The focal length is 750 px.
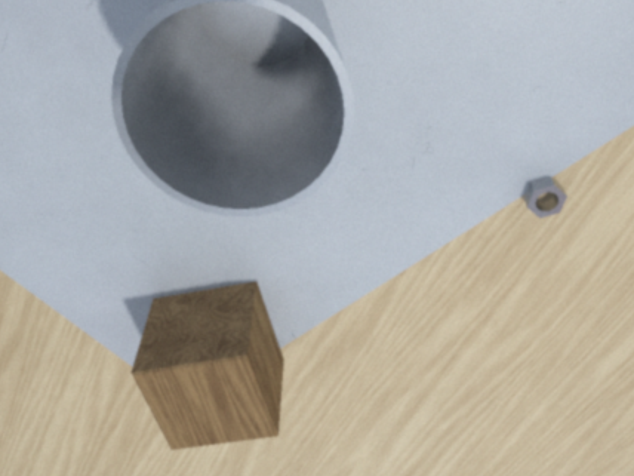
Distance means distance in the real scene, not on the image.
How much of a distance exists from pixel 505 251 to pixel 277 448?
7.83 inches

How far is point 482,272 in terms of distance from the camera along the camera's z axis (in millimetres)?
391

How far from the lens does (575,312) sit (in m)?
0.405

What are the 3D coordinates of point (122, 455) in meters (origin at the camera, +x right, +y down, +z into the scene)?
(-0.128, 0.143, 0.482)

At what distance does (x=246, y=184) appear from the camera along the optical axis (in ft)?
0.855

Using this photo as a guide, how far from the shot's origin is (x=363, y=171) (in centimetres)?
35.5

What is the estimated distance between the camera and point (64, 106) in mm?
338

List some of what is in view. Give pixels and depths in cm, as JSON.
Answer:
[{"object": "nut", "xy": [548, 205], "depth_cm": 35.9}, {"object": "cube", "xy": [211, 367], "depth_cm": 34.9}]

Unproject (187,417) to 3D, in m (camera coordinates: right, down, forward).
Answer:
(-0.065, 0.090, 0.370)

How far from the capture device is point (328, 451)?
47.5cm

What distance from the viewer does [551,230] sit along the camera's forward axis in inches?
14.78

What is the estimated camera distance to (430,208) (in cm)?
36.6

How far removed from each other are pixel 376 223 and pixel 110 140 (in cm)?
13.3
